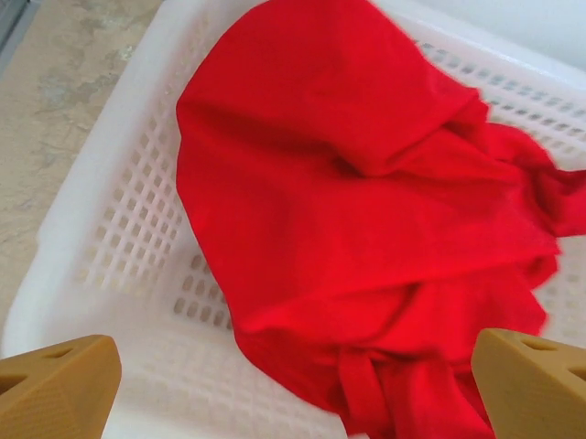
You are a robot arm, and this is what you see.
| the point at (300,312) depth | 0.176 m |
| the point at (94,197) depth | 0.160 m |
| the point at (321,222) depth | 0.175 m |
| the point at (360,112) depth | 0.187 m |
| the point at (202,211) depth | 0.211 m |
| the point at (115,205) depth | 0.174 m |
